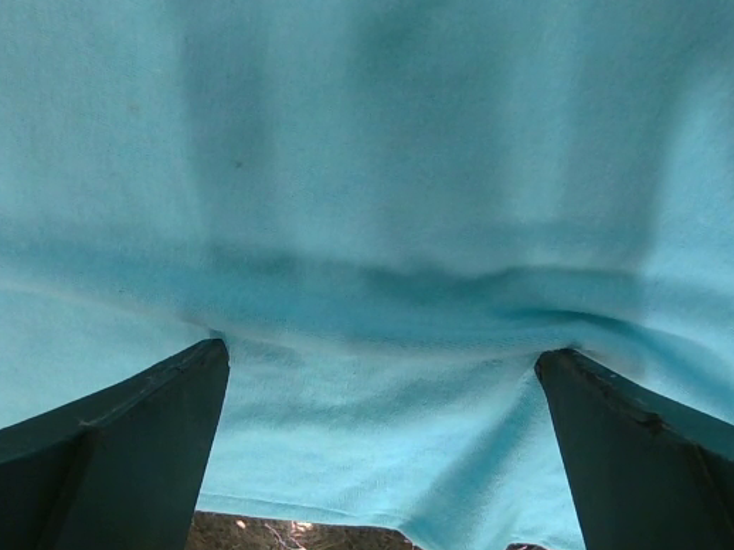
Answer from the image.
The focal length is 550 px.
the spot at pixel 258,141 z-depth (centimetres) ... 13
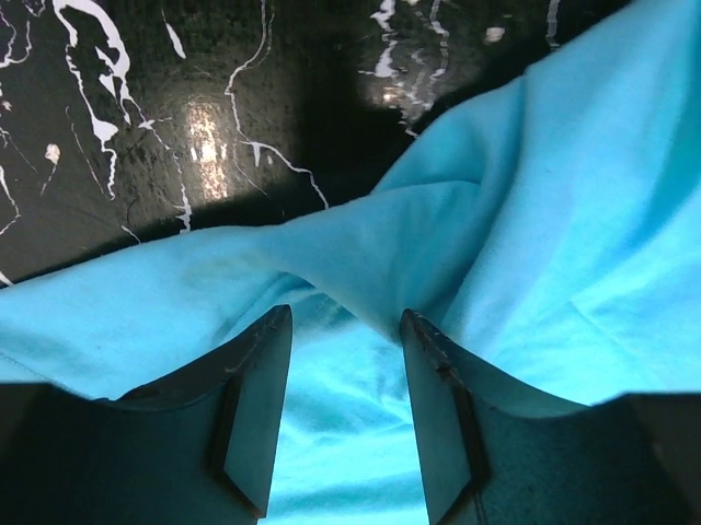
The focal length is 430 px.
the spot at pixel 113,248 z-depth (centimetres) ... 16
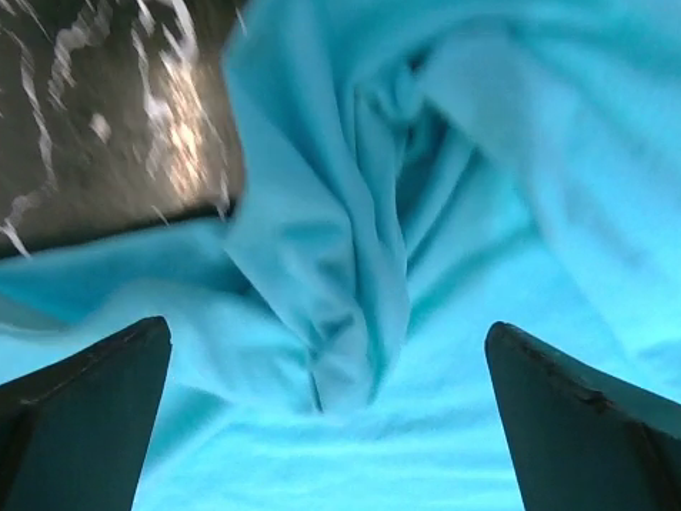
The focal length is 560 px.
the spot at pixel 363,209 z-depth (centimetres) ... 16
